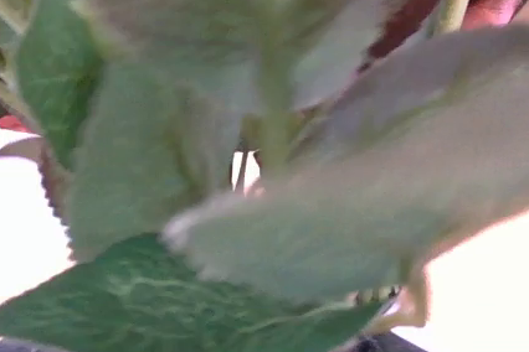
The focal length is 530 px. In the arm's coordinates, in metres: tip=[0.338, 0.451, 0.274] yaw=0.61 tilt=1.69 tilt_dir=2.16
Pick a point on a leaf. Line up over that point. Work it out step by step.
Leaf: pixel (162, 324)
Where the gripper would land: below the image
Gap right in the image ~ 0.007 m
Gap up in the image ~ -0.051 m (as if seen from straight overhead; perspective puts the point's pixel above the landing spot)
Image right, in the arm's axes = (cos(yaw), sin(yaw)) = (cos(0.61), sin(0.61)) = (0.820, 0.573)
Image up, in the arm's axes = (-sin(yaw), cos(yaw)) = (-0.573, 0.820)
Move = gap right * image right + gap up * image up = 0.007 * (0.820, 0.573) + (-0.051) * (-0.573, 0.820) = (0.035, -0.038) m
Goal = tip + move = (0.338, 0.451) + (0.035, -0.038) = (0.373, 0.413) m
Distance to move = sqrt(0.035**2 + (-0.038)**2) = 0.052 m
Lined up to begin with (within 0.02 m)? 0.052 >= 0.02, so no
